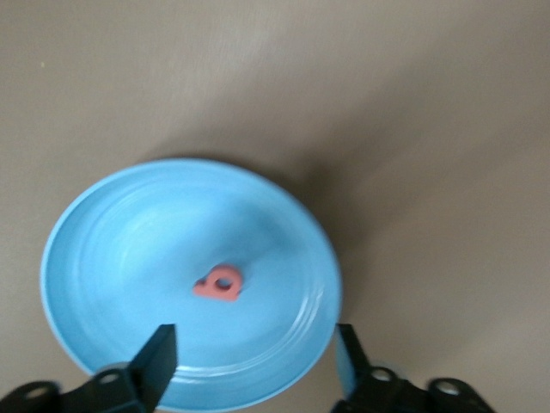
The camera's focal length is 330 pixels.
**The point at 16,271 is how far from the camera?**
23.7 centimetres

**Is the point at 406,396 or the point at 221,227 the nearer one?**
the point at 406,396

**is the point at 149,350 more distant from the lens than the point at 39,193
Reply YES or NO.**
NO

**Distance of the blue plate at 104,259 from the lens?**
22.9 centimetres

